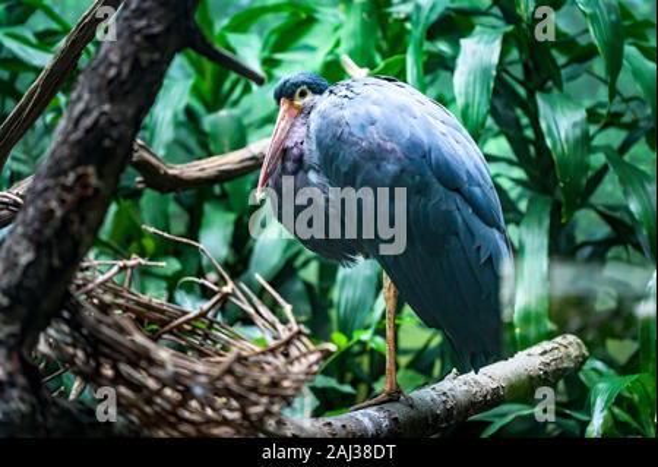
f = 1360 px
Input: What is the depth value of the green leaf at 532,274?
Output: 12.1 ft
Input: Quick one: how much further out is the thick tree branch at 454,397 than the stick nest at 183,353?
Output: 1.8 ft
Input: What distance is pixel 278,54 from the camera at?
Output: 14.3 ft
